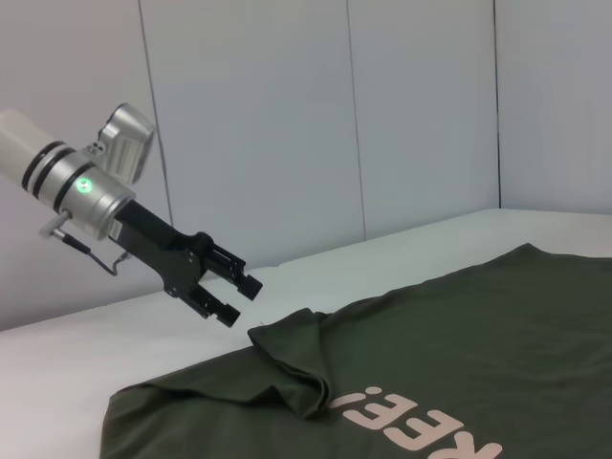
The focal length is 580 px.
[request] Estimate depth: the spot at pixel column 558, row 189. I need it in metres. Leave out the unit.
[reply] 1.180
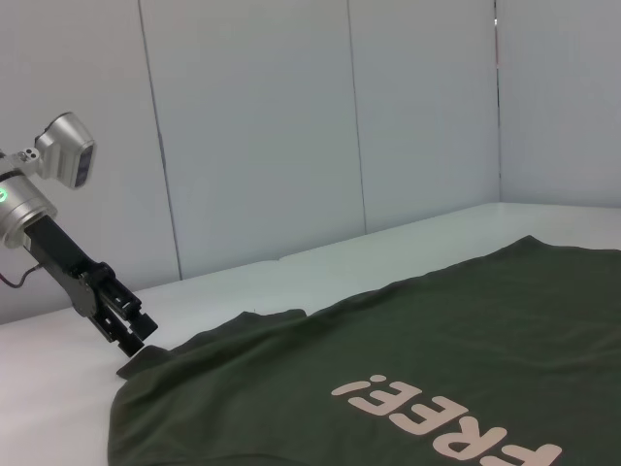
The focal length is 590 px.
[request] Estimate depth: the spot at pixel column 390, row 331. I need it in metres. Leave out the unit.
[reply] 0.585
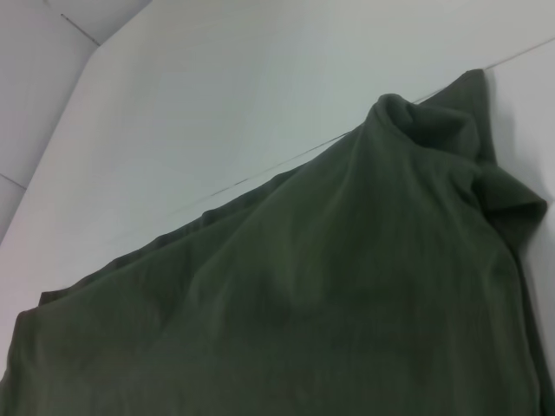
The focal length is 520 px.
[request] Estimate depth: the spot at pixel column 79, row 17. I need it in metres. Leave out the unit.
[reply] 1.091
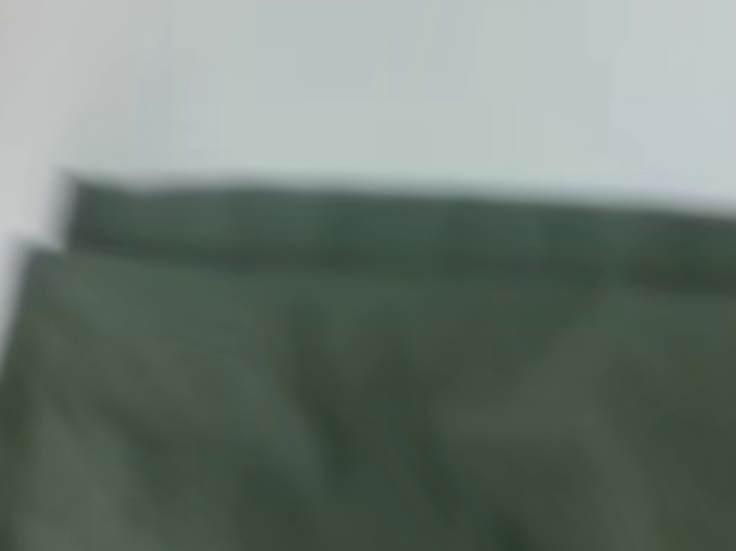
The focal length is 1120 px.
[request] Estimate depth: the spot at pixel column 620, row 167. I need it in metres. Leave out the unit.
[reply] 0.368
